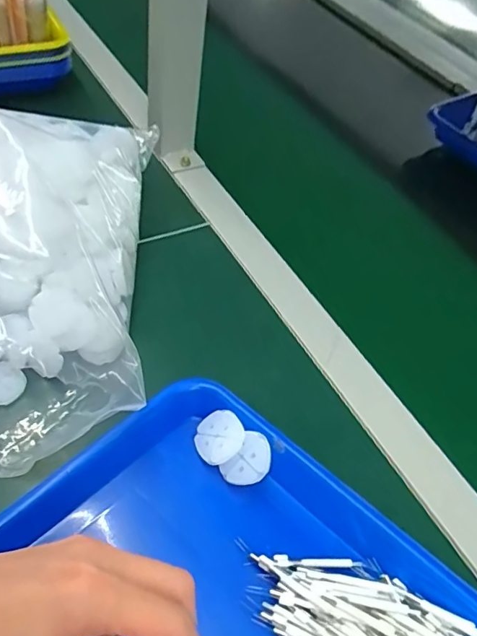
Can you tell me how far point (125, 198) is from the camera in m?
0.465

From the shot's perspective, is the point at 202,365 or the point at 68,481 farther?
the point at 202,365

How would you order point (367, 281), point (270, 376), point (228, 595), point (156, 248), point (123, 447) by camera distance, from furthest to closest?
point (367, 281) > point (156, 248) > point (270, 376) > point (123, 447) > point (228, 595)

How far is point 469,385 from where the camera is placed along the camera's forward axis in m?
0.817

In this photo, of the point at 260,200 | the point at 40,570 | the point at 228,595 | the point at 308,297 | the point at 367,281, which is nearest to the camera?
the point at 40,570

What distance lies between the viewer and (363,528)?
31.4 cm

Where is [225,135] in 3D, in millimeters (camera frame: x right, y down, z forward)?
(-22, -198, 641)

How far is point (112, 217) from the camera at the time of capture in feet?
1.441

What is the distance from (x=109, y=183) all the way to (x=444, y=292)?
1.764 ft

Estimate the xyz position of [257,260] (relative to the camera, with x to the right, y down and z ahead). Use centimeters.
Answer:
(1.5, -5.4, 56.4)

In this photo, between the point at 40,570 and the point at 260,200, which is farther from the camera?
the point at 260,200

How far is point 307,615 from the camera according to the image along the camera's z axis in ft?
0.888

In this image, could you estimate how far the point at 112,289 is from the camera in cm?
40.8

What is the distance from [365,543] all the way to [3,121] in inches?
16.81

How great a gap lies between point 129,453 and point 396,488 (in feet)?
0.733

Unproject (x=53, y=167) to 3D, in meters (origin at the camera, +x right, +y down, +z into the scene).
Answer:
(-0.147, -0.113, 0.413)

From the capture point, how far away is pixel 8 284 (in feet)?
1.306

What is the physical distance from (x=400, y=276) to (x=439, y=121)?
208 millimetres

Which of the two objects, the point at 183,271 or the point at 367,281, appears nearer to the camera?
the point at 183,271

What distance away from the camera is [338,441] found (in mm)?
423

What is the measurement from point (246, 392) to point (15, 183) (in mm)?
236

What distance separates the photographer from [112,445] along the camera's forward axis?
0.315 meters

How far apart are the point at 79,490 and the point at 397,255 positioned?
61.7 centimetres
